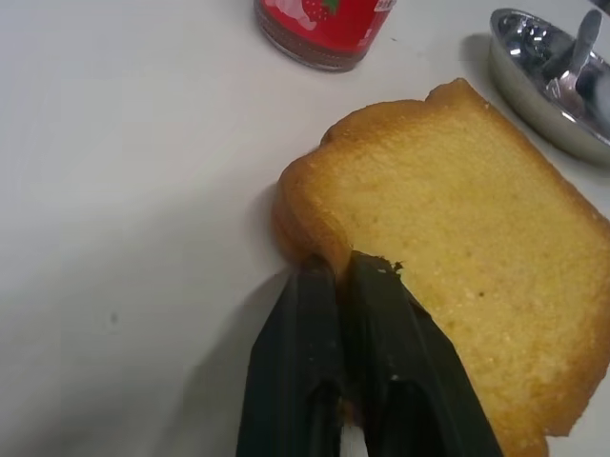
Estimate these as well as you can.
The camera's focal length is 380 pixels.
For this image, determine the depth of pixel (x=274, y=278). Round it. 4 inches
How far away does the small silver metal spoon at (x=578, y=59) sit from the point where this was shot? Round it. 10 inches
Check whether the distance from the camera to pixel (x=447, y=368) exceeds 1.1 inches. yes
